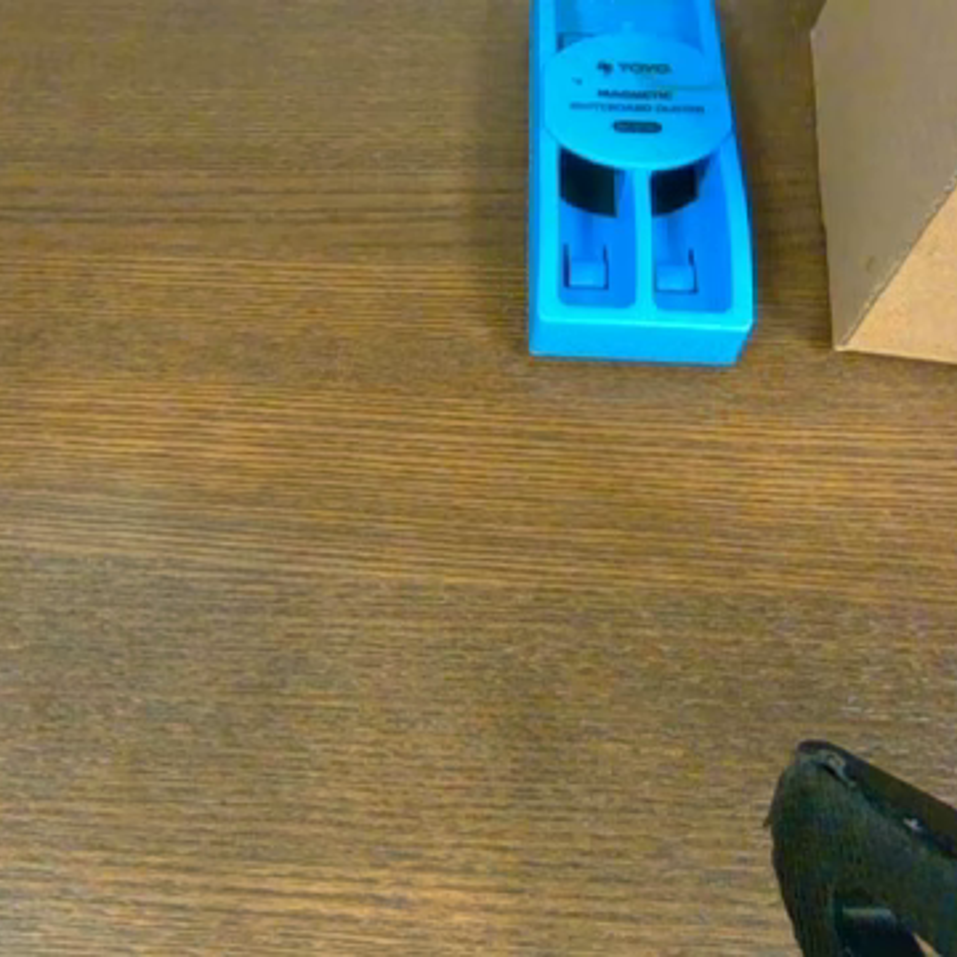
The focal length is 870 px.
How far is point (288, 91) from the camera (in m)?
0.285
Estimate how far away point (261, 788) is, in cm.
18.1
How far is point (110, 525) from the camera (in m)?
0.212
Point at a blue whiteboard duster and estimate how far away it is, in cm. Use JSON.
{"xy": [639, 200], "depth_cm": 22.2}
